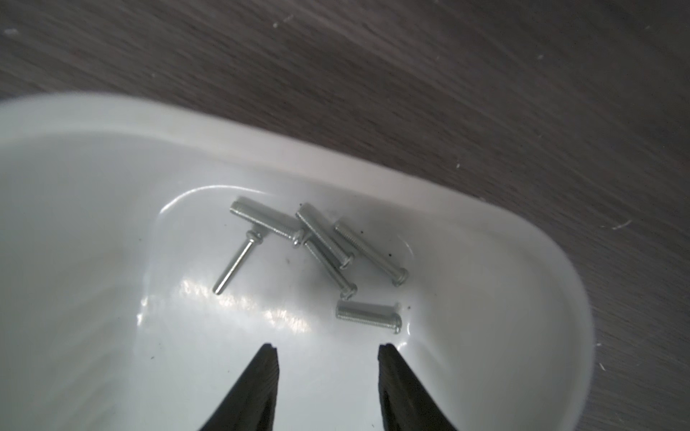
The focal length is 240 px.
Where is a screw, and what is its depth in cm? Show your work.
Pixel: (399, 274)
Opposite edges: (339, 220), (404, 281)
Apparent size = √((404 − 339)² + (281 − 220)²) = 89 px
Physical size ≈ 4.5 cm
Distance from the camera = focal length × physical size / apparent size = 240 × 4.5 / 89 = 12.1 cm
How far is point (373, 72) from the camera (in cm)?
10.5
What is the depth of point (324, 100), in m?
0.105
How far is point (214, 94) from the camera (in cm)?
9.9
